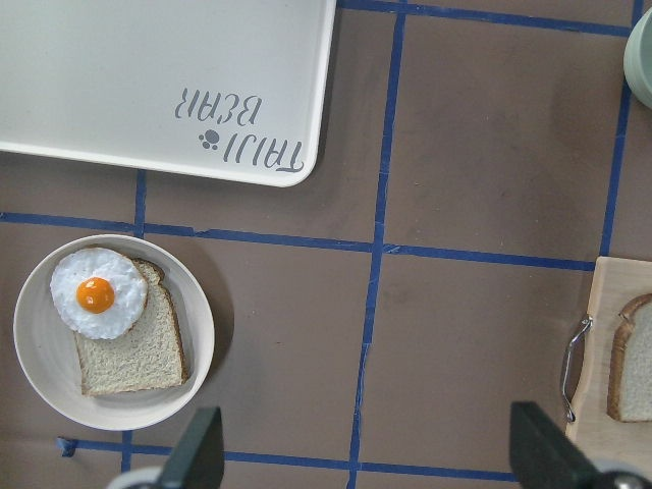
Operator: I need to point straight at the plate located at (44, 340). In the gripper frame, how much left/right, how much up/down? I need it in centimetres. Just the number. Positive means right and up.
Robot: [-30.1, -7.5]
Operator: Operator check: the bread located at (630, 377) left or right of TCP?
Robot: right
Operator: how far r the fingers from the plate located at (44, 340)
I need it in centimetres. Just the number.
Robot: 44.0
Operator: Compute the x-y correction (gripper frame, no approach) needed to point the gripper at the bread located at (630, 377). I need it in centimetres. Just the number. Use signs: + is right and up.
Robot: [29.4, -11.2]
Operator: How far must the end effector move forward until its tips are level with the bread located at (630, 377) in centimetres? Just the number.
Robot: 31.0
